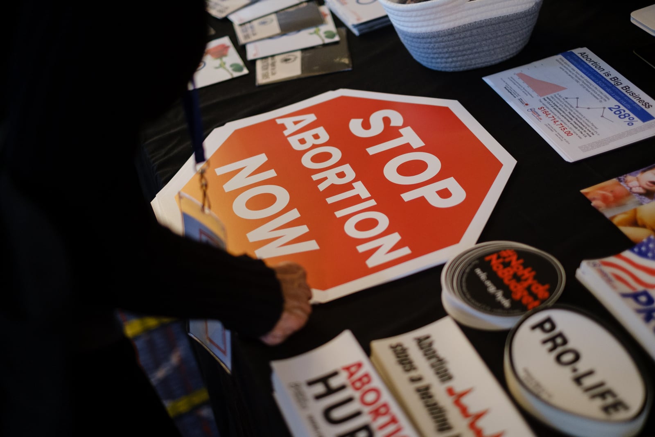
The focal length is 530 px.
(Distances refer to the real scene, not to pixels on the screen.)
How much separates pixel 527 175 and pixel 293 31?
686 millimetres

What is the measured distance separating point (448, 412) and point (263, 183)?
1.64 ft

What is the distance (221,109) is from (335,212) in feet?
1.33

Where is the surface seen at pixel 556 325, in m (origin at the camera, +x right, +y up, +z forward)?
(0.26, -0.12, 0.60)

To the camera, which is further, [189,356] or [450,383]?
[189,356]

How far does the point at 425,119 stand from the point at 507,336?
49cm

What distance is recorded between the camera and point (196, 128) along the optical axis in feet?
2.42

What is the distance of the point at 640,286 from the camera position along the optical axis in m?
0.64

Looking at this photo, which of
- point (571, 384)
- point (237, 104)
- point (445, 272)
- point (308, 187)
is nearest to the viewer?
point (571, 384)

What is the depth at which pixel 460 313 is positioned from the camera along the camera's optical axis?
67cm

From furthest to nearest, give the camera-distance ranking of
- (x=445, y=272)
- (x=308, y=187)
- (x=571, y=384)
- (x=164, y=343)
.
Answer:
1. (x=164, y=343)
2. (x=308, y=187)
3. (x=445, y=272)
4. (x=571, y=384)

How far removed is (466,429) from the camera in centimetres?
55

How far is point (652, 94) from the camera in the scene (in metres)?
0.96

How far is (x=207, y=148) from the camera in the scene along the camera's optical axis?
1.00 meters

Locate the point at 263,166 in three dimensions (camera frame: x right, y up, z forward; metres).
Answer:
(-0.11, 0.09, 0.94)

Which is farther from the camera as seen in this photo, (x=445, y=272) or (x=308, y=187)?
(x=308, y=187)

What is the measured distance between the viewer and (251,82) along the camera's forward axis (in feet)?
3.82

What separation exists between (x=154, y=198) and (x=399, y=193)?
0.42 metres

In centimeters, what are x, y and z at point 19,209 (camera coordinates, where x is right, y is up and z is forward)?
(-28, 1, 48)

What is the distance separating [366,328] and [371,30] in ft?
2.65

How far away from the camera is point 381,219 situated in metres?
0.83

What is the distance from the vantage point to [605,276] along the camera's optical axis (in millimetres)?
658

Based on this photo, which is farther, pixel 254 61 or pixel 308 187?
pixel 254 61
